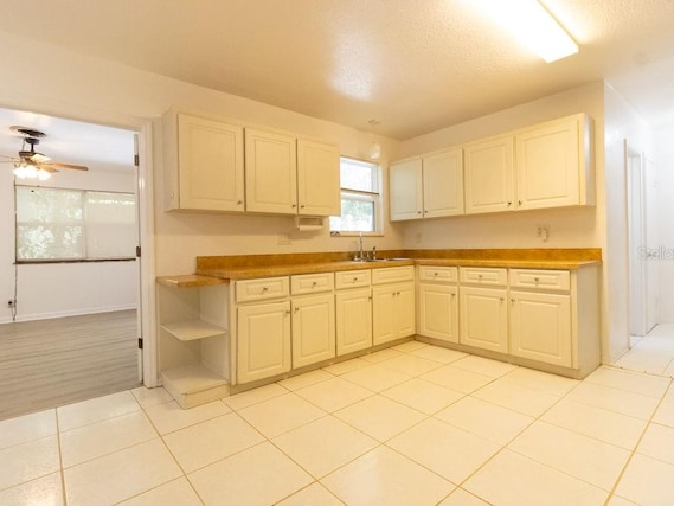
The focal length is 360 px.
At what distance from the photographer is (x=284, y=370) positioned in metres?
2.81

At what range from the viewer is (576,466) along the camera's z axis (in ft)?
5.65

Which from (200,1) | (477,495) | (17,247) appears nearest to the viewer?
(477,495)

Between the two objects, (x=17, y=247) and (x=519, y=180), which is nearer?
(x=519, y=180)

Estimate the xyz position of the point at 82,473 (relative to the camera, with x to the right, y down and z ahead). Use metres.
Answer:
(-1.23, 1.07, 1.70)

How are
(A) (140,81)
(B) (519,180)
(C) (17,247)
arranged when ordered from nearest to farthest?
(A) (140,81) → (B) (519,180) → (C) (17,247)

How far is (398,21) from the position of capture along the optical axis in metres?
2.21

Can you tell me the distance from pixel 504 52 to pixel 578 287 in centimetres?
184

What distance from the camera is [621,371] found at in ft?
9.72

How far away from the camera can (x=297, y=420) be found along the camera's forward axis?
2.21m

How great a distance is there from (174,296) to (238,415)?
3.78ft

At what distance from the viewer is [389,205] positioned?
4.54m

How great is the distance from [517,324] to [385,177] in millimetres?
2337

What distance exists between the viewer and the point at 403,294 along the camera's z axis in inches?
147

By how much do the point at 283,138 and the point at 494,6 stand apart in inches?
71.0

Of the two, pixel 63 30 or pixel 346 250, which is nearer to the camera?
pixel 63 30

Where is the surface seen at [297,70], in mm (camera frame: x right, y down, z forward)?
(-307, -1426, 2782)

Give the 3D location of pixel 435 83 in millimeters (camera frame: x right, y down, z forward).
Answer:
(838, -1447, 3061)

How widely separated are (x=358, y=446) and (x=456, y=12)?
2.54 metres

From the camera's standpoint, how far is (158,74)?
2.78m

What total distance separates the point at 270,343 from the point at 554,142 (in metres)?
2.89

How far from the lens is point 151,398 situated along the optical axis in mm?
2559

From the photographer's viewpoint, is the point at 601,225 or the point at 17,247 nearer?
the point at 601,225
